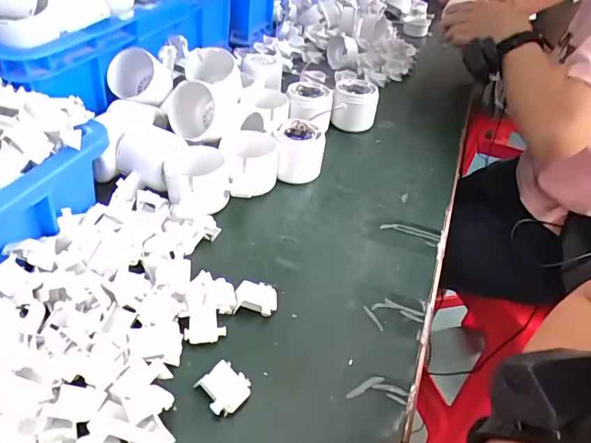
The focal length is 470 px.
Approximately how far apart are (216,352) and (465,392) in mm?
713

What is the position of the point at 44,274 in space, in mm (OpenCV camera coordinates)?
(-185, 39, 344)

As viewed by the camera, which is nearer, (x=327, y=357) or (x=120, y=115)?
(x=327, y=357)

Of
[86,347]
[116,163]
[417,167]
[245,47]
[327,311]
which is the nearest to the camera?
[86,347]

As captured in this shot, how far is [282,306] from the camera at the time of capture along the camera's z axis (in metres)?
0.369

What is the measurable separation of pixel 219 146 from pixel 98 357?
234 mm

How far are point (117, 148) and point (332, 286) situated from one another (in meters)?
0.244

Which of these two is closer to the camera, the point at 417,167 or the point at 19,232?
the point at 19,232

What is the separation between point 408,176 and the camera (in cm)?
54.4

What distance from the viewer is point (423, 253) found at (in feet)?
1.438

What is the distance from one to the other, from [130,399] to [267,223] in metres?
0.215

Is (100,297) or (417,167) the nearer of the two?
(100,297)

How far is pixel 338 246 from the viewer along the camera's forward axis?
0.437 meters

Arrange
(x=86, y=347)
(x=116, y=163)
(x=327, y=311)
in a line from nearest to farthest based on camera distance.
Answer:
(x=86, y=347) → (x=327, y=311) → (x=116, y=163)

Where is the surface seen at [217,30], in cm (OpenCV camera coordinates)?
(-11.8, -28.8, 70.4)

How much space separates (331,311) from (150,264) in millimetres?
150

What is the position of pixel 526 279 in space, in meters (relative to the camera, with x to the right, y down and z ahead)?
(0.396, 0.100, 0.802)

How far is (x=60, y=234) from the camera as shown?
1.208ft

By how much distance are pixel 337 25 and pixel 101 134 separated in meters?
0.561

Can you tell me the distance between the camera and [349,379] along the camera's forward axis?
329 millimetres

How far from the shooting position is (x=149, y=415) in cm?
27.8

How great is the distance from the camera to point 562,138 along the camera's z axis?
52.3cm

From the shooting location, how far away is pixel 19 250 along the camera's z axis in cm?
33.4
